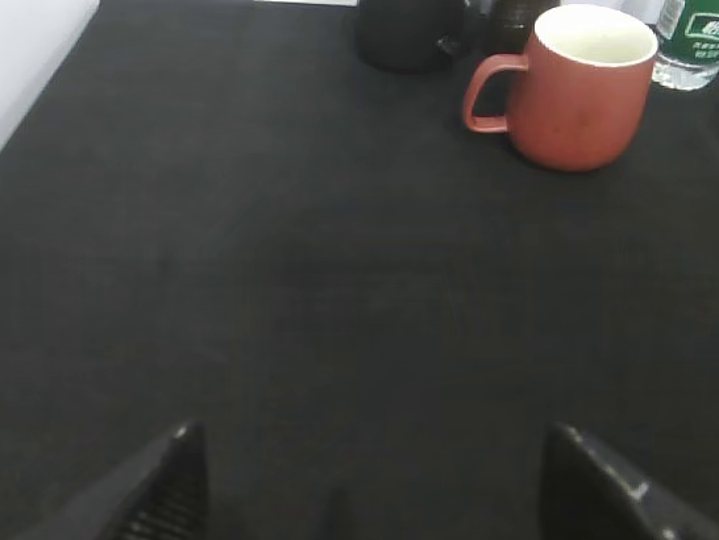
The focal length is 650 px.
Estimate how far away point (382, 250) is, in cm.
40.1
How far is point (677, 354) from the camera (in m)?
0.36
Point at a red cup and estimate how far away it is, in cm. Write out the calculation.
Position in the image: (581, 86)
Opposite edges: (511, 54), (640, 117)
Apparent size = √((640 - 511)² + (117 - 54)²) = 144 px
True size ≈ 9.6 cm
Depth = focal length × true size / apparent size = 650 × 9.6 / 144 = 43.3 cm
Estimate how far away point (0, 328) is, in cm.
35.3
